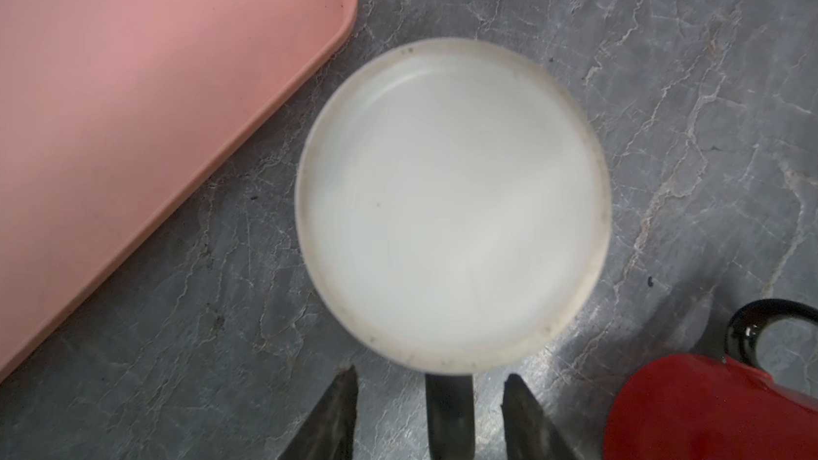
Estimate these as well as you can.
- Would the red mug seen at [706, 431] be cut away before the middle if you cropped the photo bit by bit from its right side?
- yes
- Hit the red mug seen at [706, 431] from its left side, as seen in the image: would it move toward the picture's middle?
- no
